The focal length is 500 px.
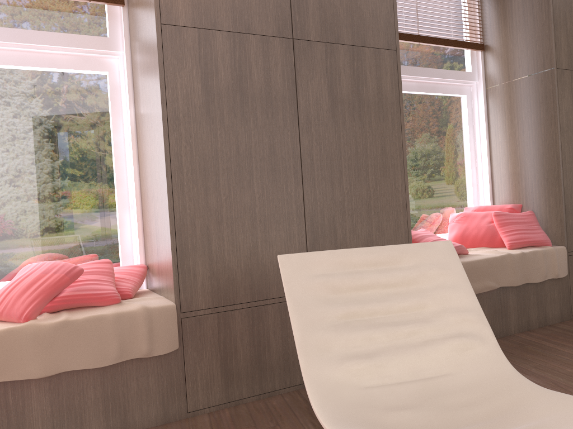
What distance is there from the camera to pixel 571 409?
131cm

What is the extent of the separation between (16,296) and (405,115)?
2.90m

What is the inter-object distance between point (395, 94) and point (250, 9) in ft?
3.15

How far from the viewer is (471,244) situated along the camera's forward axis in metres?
3.65

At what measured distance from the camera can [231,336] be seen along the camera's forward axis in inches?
93.2

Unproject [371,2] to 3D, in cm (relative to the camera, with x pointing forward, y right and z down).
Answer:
(280, 48, -120)

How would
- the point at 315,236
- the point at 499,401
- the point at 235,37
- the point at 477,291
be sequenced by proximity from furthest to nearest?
the point at 477,291, the point at 315,236, the point at 235,37, the point at 499,401

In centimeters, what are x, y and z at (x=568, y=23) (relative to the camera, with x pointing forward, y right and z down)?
(361, 206, -139)

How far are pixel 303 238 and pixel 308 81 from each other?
82cm

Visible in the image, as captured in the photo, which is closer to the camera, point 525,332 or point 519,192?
point 525,332

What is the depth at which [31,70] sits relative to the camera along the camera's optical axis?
104 inches

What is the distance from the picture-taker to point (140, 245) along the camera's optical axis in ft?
9.08

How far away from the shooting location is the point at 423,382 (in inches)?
62.8

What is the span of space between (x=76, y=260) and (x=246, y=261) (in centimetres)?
101

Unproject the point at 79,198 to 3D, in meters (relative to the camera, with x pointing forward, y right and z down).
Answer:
(2.74, -1.14, -0.09)

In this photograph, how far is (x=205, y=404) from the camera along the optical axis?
2.30 m

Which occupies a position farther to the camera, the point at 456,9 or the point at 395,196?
the point at 456,9

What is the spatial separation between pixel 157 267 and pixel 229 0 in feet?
4.48

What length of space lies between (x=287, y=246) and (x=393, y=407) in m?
1.15

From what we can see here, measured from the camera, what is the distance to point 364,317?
1.72m

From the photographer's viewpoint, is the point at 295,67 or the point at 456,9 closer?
the point at 295,67

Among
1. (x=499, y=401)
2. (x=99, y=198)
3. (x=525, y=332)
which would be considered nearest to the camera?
(x=499, y=401)

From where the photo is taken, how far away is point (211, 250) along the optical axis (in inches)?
91.7
